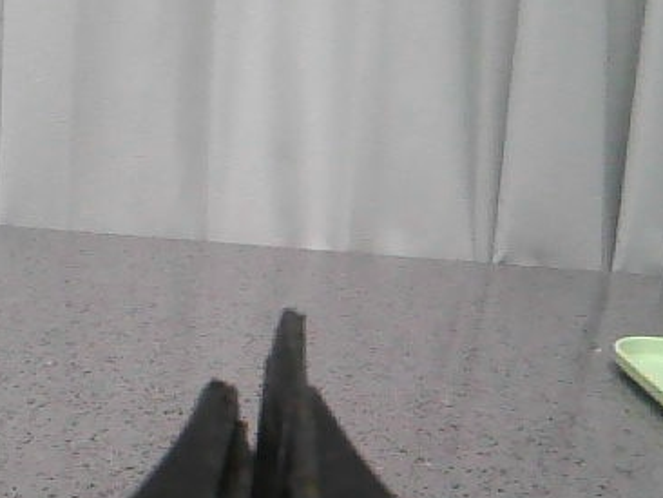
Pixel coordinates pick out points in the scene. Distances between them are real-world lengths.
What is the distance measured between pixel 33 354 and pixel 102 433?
10.8 cm

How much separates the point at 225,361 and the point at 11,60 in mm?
381

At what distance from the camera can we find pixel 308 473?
0.09 meters

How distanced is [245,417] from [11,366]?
5.17 inches

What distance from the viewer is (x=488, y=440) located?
43.1 centimetres

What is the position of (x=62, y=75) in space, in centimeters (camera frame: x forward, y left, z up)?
(73.6, 22.7, 14.7)

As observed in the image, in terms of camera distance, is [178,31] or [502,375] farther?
[178,31]

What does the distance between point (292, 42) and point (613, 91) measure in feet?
0.92

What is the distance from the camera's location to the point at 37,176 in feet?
2.48

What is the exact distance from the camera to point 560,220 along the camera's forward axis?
80.4 centimetres

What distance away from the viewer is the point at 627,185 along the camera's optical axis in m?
0.81

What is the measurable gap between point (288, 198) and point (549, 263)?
0.792ft

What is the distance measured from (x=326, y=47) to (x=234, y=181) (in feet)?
0.46

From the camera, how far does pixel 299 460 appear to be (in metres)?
0.10

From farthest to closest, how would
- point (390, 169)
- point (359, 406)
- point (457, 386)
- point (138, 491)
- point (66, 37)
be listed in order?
point (390, 169) > point (66, 37) > point (457, 386) > point (359, 406) > point (138, 491)

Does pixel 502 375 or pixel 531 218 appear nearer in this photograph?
pixel 502 375

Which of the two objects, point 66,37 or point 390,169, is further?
point 390,169

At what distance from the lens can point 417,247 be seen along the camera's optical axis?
2.637ft

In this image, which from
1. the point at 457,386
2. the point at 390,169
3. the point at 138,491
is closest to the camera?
the point at 138,491

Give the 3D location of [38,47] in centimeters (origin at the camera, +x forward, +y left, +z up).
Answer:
(72.8, 24.4, 16.8)

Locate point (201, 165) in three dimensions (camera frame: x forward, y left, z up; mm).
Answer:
(767, 113, 73)

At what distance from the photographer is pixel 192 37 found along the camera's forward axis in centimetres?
73.9

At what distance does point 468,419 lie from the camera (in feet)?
1.49
